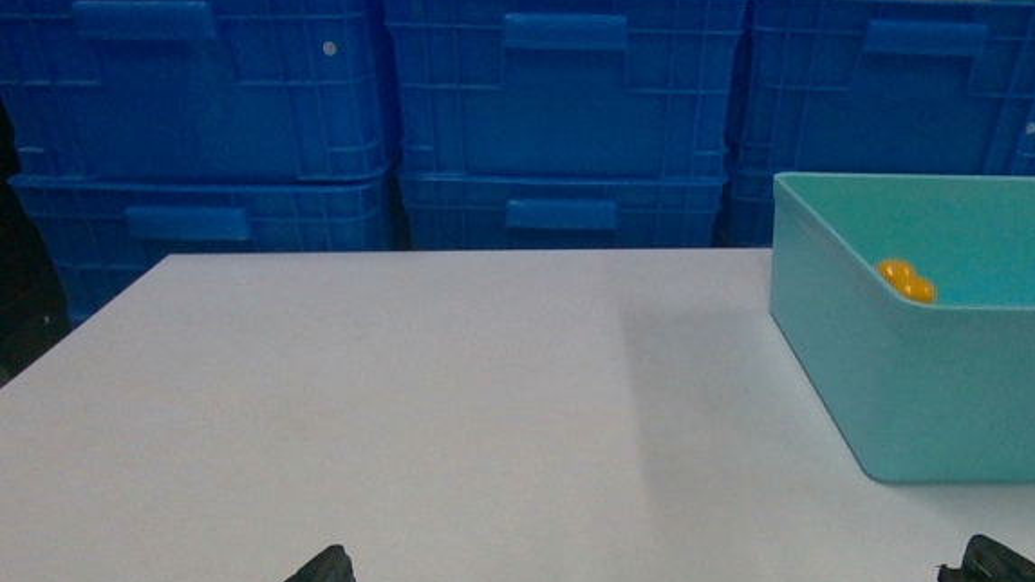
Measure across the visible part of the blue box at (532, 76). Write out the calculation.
True size ≈ 28.7 cm
Edges: (398, 76), (730, 76)
Size in the image = 730 - 398 = 332 px
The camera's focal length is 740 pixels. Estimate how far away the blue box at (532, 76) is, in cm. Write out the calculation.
Distance from the camera = focal length · true size / size in the image = 740 · 28.7 / 332 = 64.0 cm
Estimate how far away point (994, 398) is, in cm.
33.4
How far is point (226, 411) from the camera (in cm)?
42.2
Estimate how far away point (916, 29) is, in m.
0.63
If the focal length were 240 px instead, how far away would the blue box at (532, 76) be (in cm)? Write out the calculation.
Distance from the camera = focal length · true size / size in the image = 240 · 28.7 / 332 = 20.7 cm
